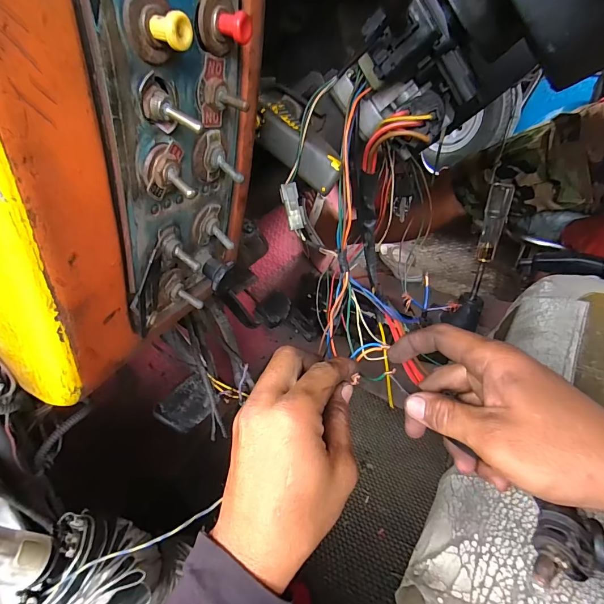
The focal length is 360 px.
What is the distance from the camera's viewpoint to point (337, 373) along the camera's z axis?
0.798ft

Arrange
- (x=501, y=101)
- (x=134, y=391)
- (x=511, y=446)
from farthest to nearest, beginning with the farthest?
(x=501, y=101) → (x=134, y=391) → (x=511, y=446)

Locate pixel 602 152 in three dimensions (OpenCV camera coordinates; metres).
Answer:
(0.536, -0.266, 0.637)

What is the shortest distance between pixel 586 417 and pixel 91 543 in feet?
1.163

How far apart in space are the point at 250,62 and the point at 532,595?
34.2 cm

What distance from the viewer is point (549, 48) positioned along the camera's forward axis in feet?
0.653

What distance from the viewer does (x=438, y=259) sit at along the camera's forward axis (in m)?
1.296

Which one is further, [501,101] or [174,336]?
[501,101]

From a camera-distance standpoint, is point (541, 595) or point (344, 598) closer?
point (541, 595)

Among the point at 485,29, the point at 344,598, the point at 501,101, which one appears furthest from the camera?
the point at 501,101

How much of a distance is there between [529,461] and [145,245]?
0.233 meters

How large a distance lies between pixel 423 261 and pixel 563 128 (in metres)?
0.626

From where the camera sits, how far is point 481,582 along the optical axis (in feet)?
0.698

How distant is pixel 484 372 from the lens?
0.215 meters

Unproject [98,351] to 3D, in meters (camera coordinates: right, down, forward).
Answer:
(-0.119, 0.029, 0.209)

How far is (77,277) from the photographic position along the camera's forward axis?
16.8 cm

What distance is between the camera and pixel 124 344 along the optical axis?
229 mm

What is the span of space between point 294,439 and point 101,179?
0.159 meters

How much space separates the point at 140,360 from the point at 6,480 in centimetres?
37.5

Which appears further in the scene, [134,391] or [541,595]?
[134,391]

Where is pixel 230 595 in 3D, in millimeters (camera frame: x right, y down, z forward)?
(-36, 150, 182)

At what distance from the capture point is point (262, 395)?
0.218 meters

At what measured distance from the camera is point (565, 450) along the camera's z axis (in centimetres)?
17.7
